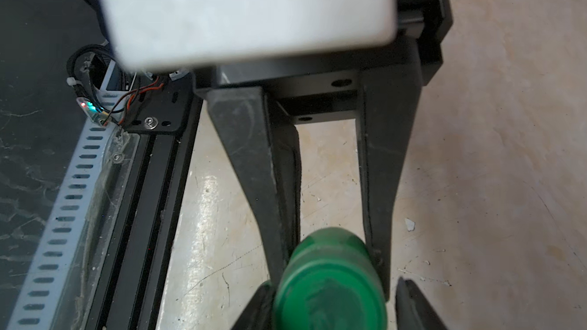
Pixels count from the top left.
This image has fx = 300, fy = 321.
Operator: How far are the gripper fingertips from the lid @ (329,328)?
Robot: The Euclidean distance from the gripper fingertips to the lid @ (329,328) is 0.5 inches.
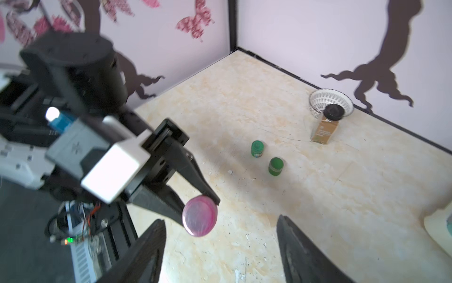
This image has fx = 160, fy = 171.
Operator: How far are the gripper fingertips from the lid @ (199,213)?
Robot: The Euclidean distance from the gripper fingertips to the lid @ (199,213) is 2.5 inches.
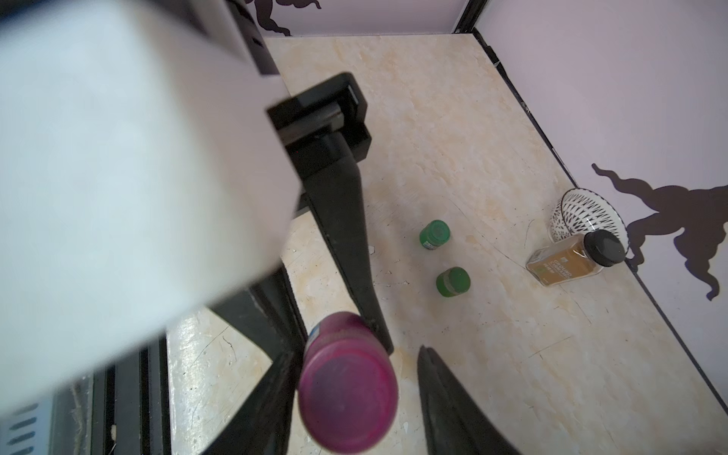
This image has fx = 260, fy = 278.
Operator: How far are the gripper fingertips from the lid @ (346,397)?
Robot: The Euclidean distance from the gripper fingertips to the lid @ (346,397) is 0.6 inches.
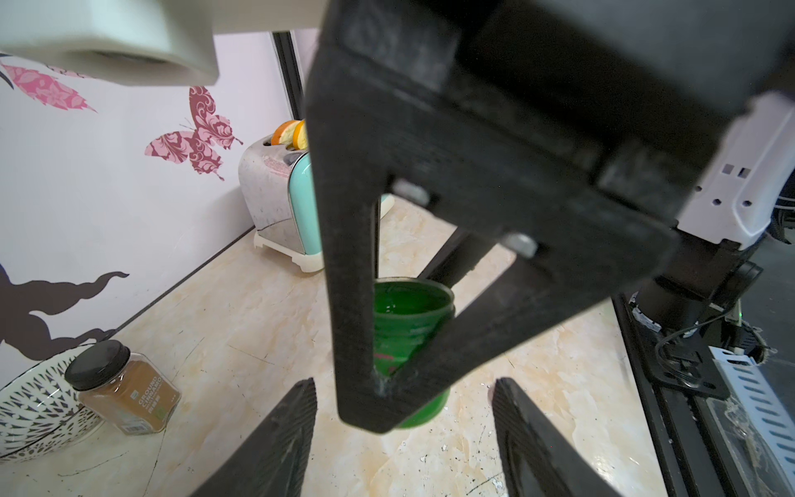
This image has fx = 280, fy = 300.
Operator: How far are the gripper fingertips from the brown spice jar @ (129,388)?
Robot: The Euclidean distance from the gripper fingertips to the brown spice jar @ (129,388) is 13.3 inches.
